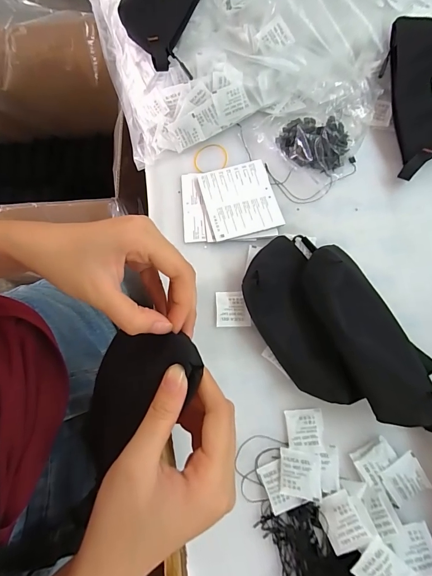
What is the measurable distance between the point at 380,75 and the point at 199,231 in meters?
0.330

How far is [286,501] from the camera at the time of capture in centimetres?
35.9

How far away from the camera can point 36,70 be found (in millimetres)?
759

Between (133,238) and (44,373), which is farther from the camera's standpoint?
(44,373)

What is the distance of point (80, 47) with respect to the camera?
0.739 m

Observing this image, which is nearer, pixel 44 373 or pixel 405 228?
pixel 44 373

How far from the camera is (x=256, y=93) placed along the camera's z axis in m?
0.423

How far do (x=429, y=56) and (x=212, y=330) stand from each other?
455mm

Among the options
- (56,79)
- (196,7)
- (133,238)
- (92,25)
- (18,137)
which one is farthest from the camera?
(18,137)

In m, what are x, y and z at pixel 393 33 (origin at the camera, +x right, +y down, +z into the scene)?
(0.236, -0.344, 0.433)

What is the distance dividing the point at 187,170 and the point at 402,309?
1.059 ft

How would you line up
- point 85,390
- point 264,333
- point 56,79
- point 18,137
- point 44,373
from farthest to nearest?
1. point 18,137
2. point 56,79
3. point 264,333
4. point 85,390
5. point 44,373

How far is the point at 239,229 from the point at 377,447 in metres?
0.276

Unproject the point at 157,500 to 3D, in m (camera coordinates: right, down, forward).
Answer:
(-0.033, 0.113, 0.186)

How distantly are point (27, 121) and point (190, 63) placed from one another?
79.3 cm

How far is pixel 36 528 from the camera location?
0.280 m

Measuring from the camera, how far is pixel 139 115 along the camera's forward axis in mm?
431

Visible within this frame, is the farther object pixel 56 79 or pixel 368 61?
pixel 56 79

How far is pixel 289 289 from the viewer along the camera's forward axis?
0.368 metres

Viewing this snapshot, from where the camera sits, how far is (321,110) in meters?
0.457

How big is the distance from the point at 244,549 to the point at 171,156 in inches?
18.17

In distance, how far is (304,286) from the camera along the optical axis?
1.195ft

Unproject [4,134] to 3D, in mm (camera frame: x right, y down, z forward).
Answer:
(-705, -511, 980)
